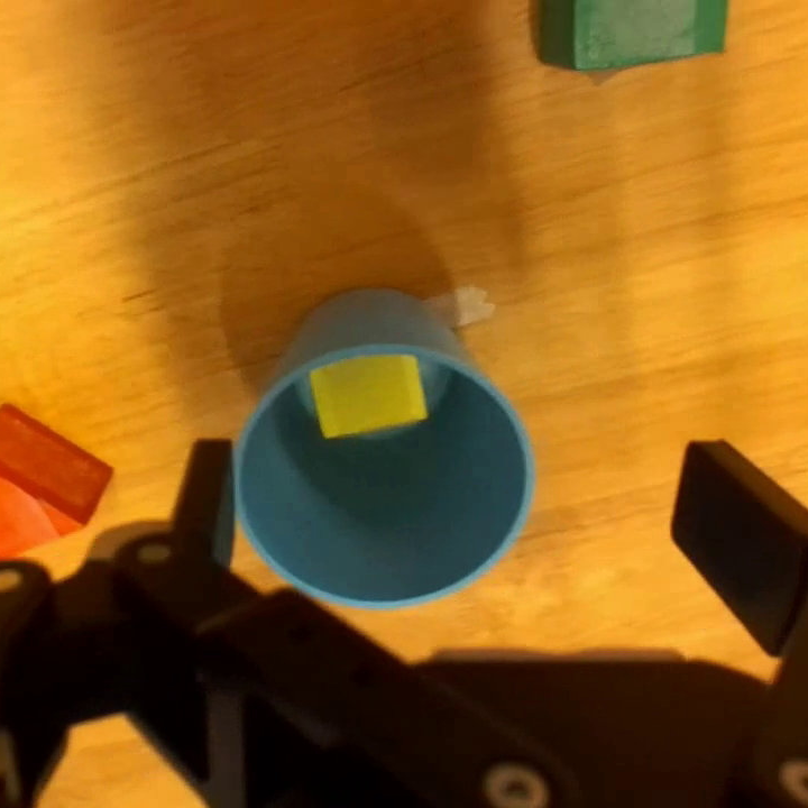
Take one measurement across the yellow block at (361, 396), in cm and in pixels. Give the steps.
Real size ≈ 3.3 cm
Edge pixels: (315, 406), (422, 383)
Size in the image = √((422 - 315)² + (406 - 383)²) = 109 px
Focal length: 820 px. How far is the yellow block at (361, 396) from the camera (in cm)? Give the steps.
Distance from the camera = focal length × real size / size in the image = 820 × 3.3 / 109 = 24.8 cm
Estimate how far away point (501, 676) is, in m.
0.092
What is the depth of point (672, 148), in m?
0.259
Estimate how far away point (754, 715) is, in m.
0.080
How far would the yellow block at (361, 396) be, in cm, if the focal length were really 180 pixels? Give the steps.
Distance from the camera = focal length × real size / size in the image = 180 × 3.3 / 109 = 5.4 cm
